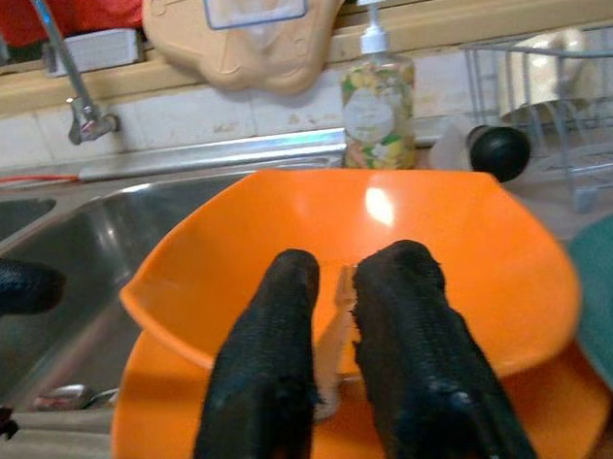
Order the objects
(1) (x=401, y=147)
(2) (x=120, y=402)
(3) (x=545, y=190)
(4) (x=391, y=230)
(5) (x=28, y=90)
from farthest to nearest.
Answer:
(5) (x=28, y=90) → (1) (x=401, y=147) → (3) (x=545, y=190) → (4) (x=391, y=230) → (2) (x=120, y=402)

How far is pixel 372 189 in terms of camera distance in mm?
265

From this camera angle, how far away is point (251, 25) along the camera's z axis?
1.579ft

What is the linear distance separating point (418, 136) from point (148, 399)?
17.50 inches

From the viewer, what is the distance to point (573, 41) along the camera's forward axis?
0.367 metres

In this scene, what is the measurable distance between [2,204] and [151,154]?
24.2 centimetres

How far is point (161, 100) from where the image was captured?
0.604 meters

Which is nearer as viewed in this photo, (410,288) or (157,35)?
(410,288)

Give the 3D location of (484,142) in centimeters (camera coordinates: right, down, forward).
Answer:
(14.7, -7.2, 32.2)

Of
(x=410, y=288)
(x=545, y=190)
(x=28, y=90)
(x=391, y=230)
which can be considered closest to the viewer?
(x=410, y=288)

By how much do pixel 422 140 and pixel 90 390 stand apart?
49.0 cm

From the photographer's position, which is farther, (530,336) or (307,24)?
(307,24)

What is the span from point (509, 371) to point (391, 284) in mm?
61

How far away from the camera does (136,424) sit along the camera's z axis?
0.545 feet

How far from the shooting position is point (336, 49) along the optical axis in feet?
1.746

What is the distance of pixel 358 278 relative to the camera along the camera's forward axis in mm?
97

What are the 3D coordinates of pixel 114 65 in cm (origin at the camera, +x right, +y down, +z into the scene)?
(-30.7, -26.2, 61.6)

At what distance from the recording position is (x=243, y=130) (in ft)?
1.970

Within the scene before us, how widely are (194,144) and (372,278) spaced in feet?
1.931

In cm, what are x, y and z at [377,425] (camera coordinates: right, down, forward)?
(1.3, 3.5, 7.1)

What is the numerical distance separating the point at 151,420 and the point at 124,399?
0.058 feet

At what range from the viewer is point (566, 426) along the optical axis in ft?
0.473

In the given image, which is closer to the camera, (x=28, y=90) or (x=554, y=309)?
(x=554, y=309)
